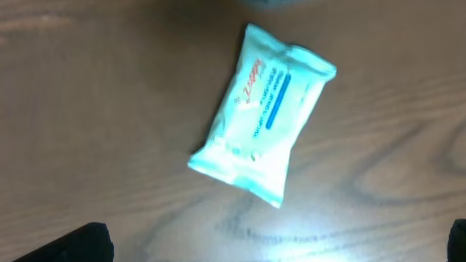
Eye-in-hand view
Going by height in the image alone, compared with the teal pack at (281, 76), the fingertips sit lower.
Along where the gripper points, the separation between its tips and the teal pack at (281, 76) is 7.7 in.
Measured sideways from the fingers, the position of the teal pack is 0.5 in right.
